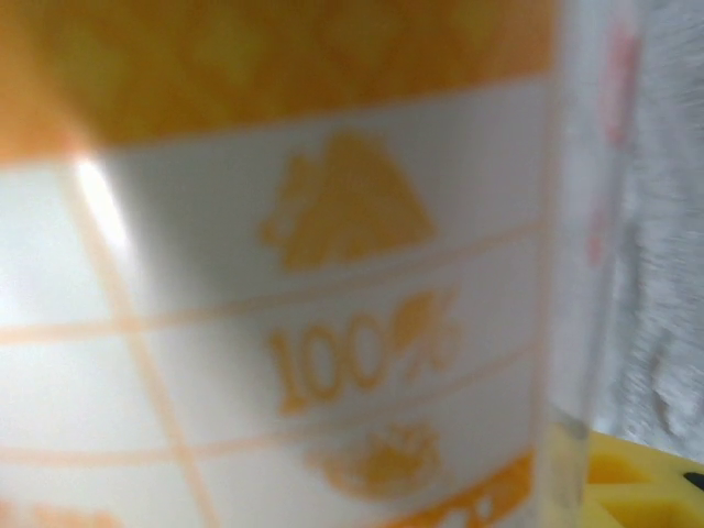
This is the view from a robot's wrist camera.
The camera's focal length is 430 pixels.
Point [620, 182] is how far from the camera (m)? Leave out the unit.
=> 0.120
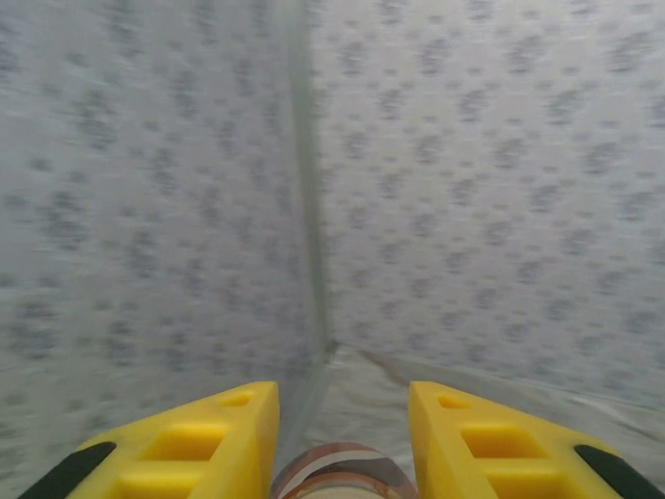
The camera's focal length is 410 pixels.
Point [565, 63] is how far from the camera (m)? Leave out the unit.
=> 0.509
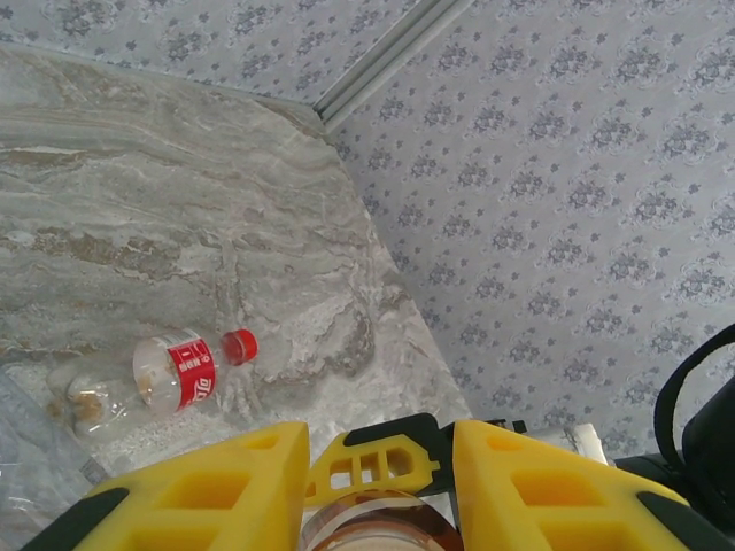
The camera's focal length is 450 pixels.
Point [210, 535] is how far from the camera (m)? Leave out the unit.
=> 0.054
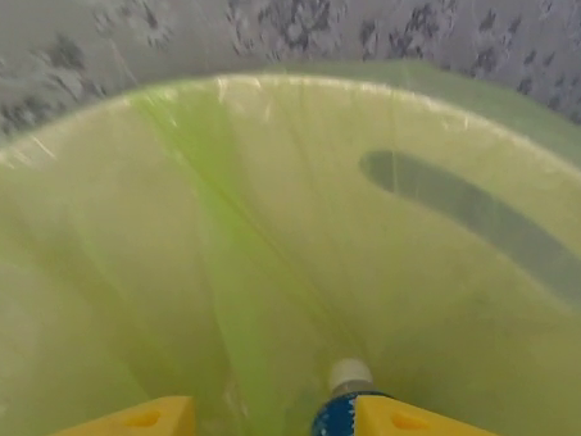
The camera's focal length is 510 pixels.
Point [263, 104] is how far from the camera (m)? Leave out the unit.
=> 0.173
